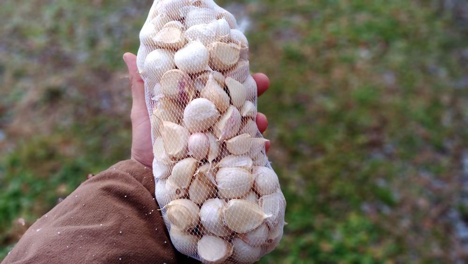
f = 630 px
Prompt: please estimate depth for the papery garlic husk at (243, 215)
a: 436 millimeters b: 250 millimeters c: 143 millimeters d: 763 millimeters
Response: a

Prompt: How far off is the spot at (217, 204) from whoever took this picture?
a: 1503 millimeters b: 665 millimeters c: 1000 millimeters d: 443 millimeters
Response: d

Prompt: Estimate depth: the spot at (199, 105).
a: 450 millimeters b: 848 millimeters
Response: a

Prompt: Give the depth of the spot at (198, 97) relative to the camera.
a: 896 millimeters b: 240 millimeters c: 464 millimeters
Response: c

Prompt: Estimate the distance that separates the papery garlic husk at (243, 215) and the spot at (217, 204).
Response: 21 millimeters

Prompt: How far away does the spot at (114, 195) sit from the point where this was shot?
a: 454 millimeters b: 669 millimeters
Response: a

Prompt: The spot at (199, 105) from the spot at (114, 195), distance?
a: 90 millimeters b: 156 millimeters
Response: a

